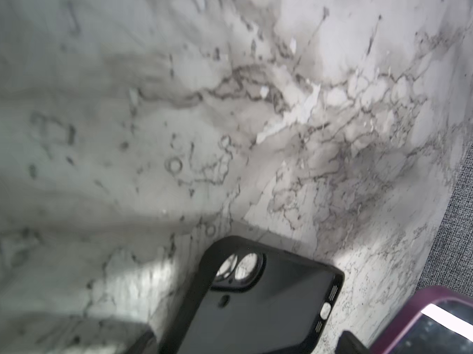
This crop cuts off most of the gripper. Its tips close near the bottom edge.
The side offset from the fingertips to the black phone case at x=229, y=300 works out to 0.6 cm left.
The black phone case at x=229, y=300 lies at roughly 11.9 cm from the camera.
